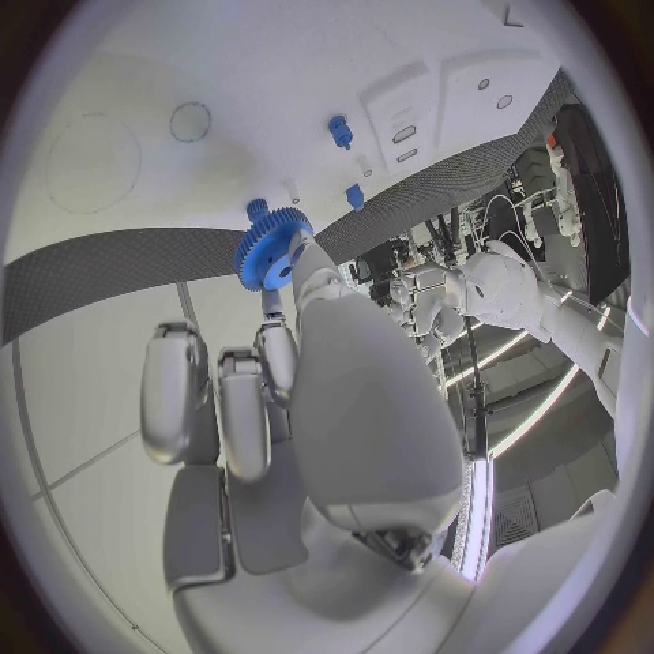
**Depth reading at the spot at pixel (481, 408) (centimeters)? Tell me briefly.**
53 centimeters, roughly.

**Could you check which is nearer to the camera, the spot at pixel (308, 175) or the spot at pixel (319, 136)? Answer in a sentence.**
The nearer one is the spot at pixel (319, 136).

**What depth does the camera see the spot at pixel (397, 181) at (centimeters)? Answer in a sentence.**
It's about 23 centimeters away.

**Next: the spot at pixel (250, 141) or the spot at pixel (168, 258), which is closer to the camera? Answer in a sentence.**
The spot at pixel (250, 141) is closest.

